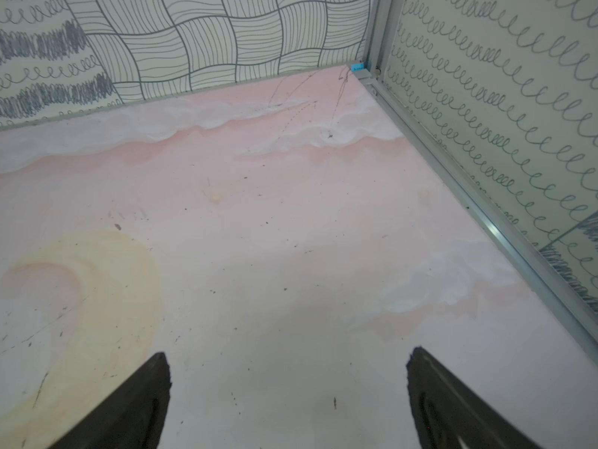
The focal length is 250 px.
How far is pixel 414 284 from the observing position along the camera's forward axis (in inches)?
7.84

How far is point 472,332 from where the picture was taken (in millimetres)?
182

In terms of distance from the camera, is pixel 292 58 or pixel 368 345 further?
pixel 292 58

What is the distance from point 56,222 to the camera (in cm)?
22.2

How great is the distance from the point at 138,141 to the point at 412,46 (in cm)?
38.3

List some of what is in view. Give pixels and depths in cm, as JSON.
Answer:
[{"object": "painted moon", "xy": [117, 280], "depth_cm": 19.4}]

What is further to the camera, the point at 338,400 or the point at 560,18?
the point at 560,18

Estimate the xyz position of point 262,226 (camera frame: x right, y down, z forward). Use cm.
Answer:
(-3.3, 0.1, 22.5)

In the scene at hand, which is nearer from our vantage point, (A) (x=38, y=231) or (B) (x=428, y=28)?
(A) (x=38, y=231)

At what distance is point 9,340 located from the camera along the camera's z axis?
0.169 metres

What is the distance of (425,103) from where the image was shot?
14.39 inches

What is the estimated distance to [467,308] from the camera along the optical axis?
190 millimetres

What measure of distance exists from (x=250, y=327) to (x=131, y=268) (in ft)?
0.365

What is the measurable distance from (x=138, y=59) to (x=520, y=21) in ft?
1.385

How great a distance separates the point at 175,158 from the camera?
0.885 ft

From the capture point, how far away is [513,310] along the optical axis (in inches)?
7.49

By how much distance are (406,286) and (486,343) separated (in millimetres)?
58

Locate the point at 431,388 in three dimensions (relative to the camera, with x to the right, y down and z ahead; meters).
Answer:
(0.042, 0.048, 0.083)
